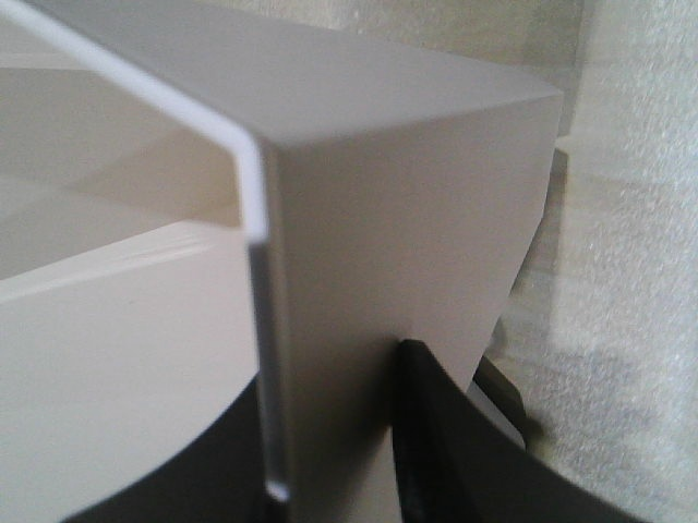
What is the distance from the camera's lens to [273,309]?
7.8 centimetres

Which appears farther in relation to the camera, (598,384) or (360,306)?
(598,384)

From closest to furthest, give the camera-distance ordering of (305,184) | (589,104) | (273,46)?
1. (305,184)
2. (273,46)
3. (589,104)

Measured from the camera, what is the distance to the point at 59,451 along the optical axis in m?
0.278

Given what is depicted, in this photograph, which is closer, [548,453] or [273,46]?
[273,46]

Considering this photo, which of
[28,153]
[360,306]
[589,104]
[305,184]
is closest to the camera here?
[305,184]

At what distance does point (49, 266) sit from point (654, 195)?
0.591 m

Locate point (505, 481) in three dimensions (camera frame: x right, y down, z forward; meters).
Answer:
(0.020, 0.031, 0.072)

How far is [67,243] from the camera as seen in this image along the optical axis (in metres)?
0.384

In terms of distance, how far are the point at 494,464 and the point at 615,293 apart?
24.67 inches

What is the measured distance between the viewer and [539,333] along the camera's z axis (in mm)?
697

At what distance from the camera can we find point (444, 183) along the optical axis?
0.128 m

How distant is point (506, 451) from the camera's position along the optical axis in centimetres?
8.1

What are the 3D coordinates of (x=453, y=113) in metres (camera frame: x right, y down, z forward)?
(0.023, -0.030, 0.123)

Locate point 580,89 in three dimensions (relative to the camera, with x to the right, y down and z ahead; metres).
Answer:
(0.264, -0.179, 0.629)

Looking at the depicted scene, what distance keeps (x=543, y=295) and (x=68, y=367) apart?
0.548 metres

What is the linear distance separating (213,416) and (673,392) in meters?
0.544

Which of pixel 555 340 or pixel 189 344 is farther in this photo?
pixel 555 340

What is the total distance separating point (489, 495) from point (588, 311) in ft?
2.121

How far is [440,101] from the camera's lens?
0.424 feet

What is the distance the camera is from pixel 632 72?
0.595m

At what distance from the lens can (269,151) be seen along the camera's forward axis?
70 mm

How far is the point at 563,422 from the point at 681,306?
204 mm
